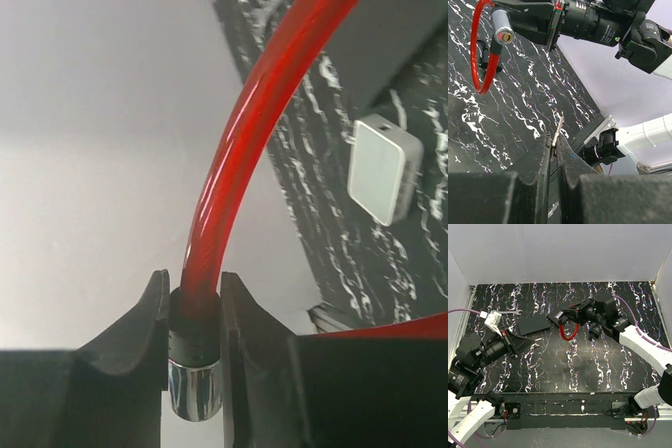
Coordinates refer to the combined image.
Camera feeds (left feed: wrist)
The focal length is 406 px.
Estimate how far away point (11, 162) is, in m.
0.695
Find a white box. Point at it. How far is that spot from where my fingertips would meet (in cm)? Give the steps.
Where the fingertips would meet: pixel (184, 276), depth: about 14.9 cm
White box: pixel (383, 168), depth: about 40.5 cm
Ahead = object depth - fingertip depth = 40.5 - 14.9 = 25.6 cm
Right of the fingertips: about 18.6 cm
Down from the fingertips: about -7.7 cm
Total distance = sqrt(ahead^2 + right^2 + down^2) = sqrt(25.6^2 + 18.6^2 + (-7.7)^2) = 32.6 cm
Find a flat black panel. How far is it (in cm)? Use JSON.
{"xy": [381, 39], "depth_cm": 33.8}
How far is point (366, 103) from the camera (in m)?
0.387
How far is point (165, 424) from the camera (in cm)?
8.0
